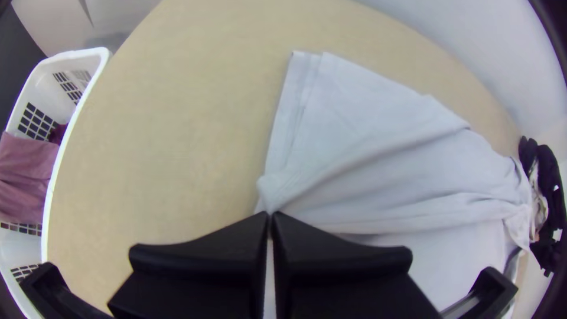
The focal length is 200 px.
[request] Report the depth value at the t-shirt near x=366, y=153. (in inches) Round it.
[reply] 6 inches.
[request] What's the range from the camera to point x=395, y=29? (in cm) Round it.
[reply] 25 centimeters.
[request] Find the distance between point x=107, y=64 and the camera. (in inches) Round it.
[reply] 7 inches.
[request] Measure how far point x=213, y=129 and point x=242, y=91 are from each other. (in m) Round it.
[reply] 0.05 meters.
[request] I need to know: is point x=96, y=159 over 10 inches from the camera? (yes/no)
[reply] No.
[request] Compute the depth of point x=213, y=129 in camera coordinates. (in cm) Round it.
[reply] 17 centimeters.
